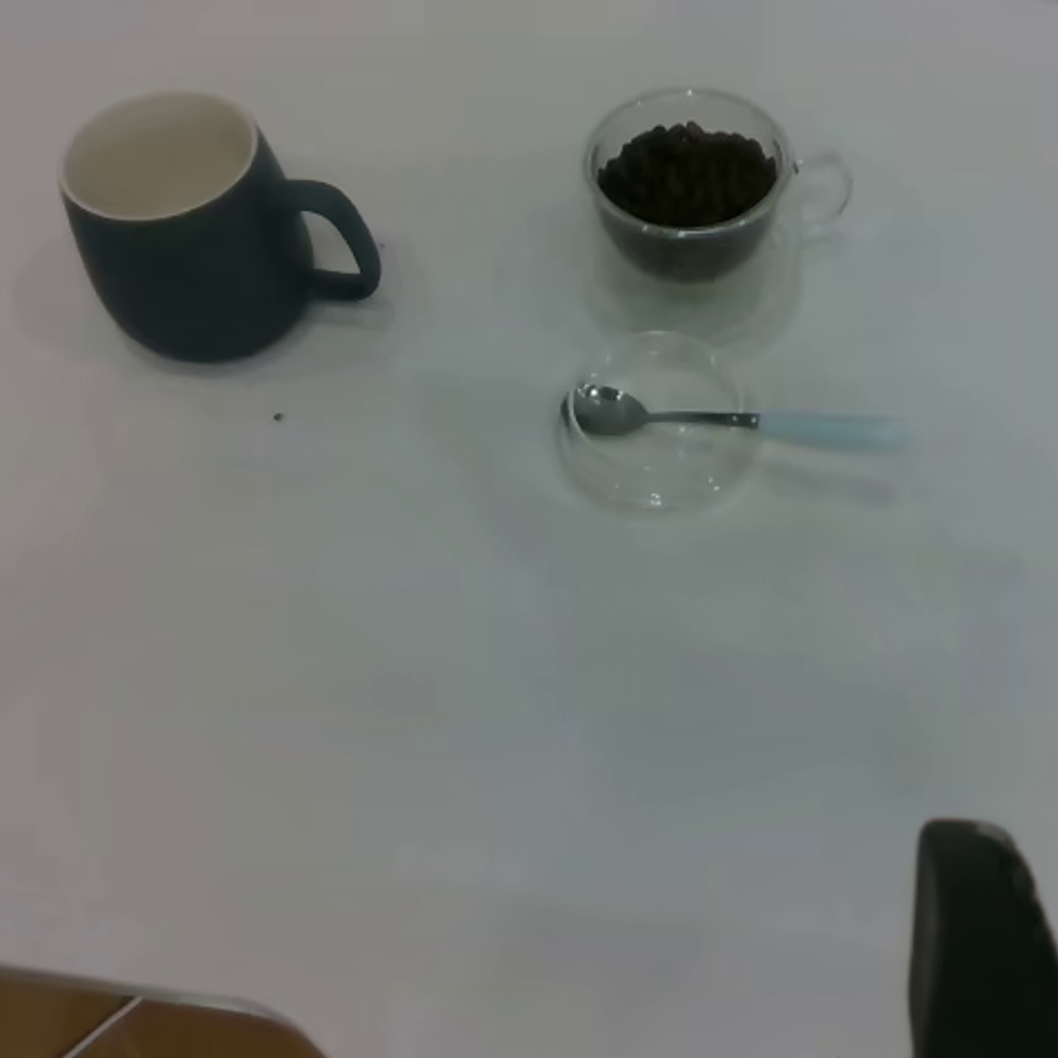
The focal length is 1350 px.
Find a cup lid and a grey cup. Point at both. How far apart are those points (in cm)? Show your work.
Cup lid: pixel (656, 454), depth ~ 55.8 cm
Grey cup: pixel (178, 234), depth ~ 53.2 cm
Gap across the image ~ 20.4 cm
Depth gap = 55.8 - 53.2 = 2.6 cm
Distance = sqrt(gap across the image**2 + depth gap**2) = sqrt(20.4**2 + 2.6**2) = 20.6 cm
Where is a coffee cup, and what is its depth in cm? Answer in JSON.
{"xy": [683, 190], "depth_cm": 55.6}
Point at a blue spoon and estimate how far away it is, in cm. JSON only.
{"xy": [701, 418], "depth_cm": 56.7}
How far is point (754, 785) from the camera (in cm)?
48.3
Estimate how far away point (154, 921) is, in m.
0.460
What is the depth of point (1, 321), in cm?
59.6
